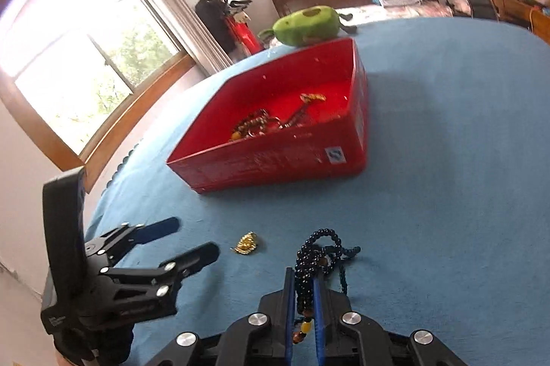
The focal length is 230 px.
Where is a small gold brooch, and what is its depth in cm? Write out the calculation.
Position in the image: (246, 244)
Opposite edges: (240, 254), (256, 233)
Span in pixels = sqrt((256 - 240)^2 + (254 - 233)^2) = 26 px
Real span ≈ 2.7 cm
Distance from the camera = focal length * real span / span in pixels = 230 * 2.7 / 26 = 23.9 cm
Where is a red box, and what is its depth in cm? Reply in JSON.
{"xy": [265, 163], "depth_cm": 23.1}
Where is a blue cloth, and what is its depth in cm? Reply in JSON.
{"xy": [474, 184], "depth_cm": 16.5}
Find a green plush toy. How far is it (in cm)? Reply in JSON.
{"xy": [307, 27], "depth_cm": 44.5}
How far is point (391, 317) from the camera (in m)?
0.146
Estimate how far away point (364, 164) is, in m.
0.217
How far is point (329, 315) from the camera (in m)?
0.081
